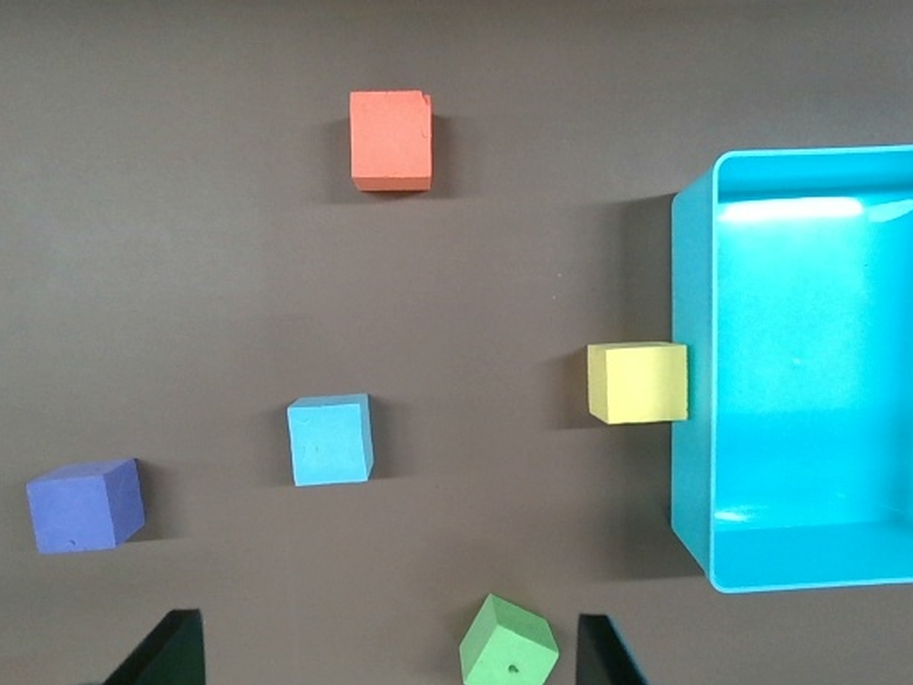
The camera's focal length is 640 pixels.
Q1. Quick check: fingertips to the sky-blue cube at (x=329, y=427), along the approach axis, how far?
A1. 0.335 meters.

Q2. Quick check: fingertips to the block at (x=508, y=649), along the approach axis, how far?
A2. Roughly 0.338 meters.

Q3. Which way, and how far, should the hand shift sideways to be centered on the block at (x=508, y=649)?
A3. Approximately 0.072 meters right.

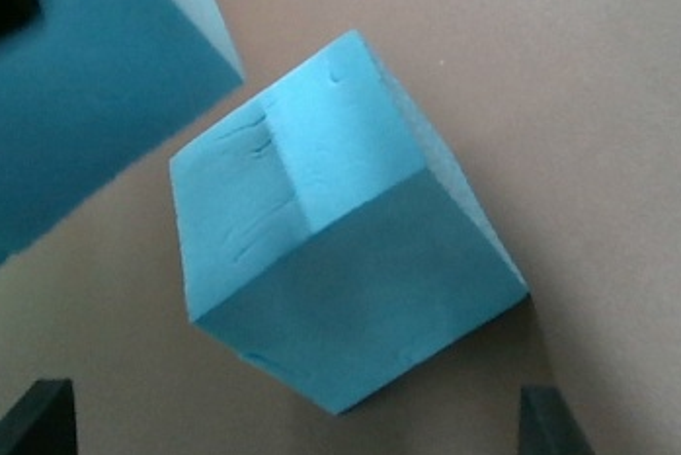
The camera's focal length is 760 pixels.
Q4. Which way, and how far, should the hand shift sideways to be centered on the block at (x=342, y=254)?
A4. Approximately 0.008 meters right.

